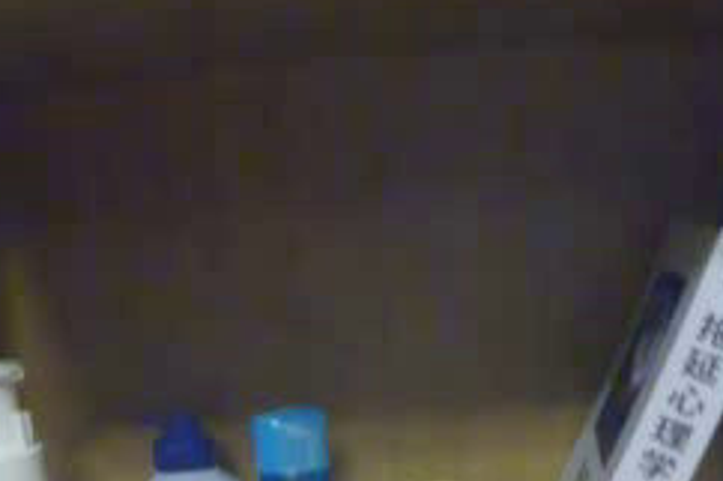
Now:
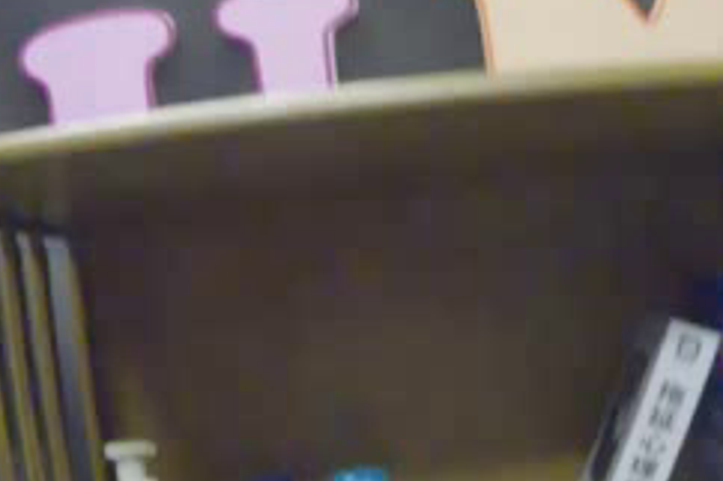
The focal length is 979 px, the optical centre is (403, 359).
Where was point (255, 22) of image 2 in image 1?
out of view
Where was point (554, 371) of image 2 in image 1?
[556, 300]
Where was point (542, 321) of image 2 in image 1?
[540, 229]
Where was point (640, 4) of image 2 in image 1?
out of view
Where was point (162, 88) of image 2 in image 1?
out of view
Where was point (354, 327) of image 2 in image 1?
[293, 227]
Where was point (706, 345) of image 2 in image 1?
out of view
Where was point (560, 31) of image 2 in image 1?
out of view
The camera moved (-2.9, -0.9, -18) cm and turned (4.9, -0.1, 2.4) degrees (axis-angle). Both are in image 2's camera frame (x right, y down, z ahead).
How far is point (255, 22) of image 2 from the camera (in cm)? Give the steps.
In image 1: out of view, so can't triangulate
Depth ~ 84.6 cm
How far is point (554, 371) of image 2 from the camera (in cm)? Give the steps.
In image 1: (556, 300)
Lens distortion: too large to triangulate
Depth ~ 76.8 cm
